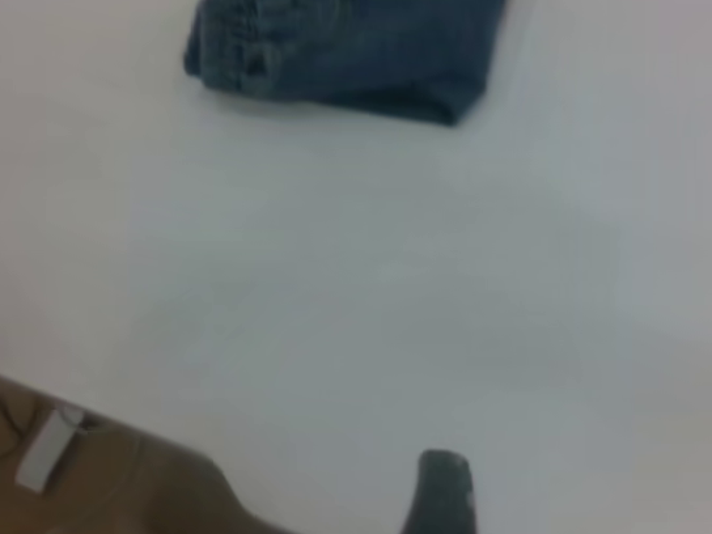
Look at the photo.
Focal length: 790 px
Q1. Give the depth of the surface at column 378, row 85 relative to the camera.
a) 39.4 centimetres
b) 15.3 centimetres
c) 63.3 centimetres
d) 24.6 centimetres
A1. c)

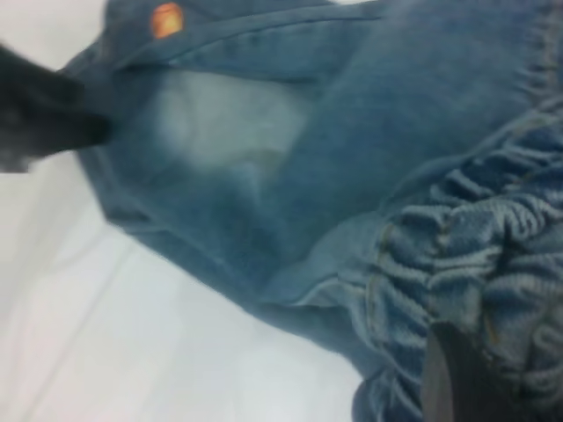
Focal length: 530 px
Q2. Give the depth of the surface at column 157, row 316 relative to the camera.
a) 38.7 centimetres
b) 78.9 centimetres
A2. a)

